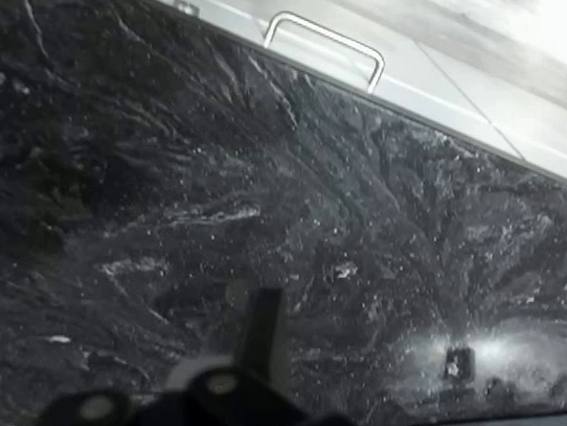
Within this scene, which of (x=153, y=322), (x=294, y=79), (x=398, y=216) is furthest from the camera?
(x=153, y=322)

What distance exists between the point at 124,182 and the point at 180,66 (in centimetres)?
9.8

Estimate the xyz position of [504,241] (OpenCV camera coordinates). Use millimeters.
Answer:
(179, 23, 557)

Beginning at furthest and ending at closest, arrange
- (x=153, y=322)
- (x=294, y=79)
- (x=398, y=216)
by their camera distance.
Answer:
(x=153, y=322)
(x=398, y=216)
(x=294, y=79)

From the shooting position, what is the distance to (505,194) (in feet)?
1.777

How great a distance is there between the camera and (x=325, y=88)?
508mm

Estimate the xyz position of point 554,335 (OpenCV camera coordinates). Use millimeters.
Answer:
(236, 107, 593)

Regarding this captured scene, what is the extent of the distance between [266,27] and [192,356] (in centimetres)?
27.6

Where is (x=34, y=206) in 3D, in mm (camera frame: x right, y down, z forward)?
(-186, -4, 545)

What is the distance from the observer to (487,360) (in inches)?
23.69

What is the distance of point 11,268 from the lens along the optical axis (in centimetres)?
56.5

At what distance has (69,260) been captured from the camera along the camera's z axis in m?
0.562

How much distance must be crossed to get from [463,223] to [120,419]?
0.474 m

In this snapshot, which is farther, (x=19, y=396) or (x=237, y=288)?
(x=19, y=396)

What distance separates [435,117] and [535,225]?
0.415 feet

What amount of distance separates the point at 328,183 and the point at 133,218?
0.151 m

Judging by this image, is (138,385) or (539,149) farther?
(138,385)

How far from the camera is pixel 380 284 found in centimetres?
56.8

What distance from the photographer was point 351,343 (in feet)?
1.931

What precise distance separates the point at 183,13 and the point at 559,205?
32.1cm

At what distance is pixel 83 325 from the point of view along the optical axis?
0.583 m

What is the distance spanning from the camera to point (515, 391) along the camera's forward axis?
61.7 centimetres

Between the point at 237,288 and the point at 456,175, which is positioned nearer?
the point at 456,175
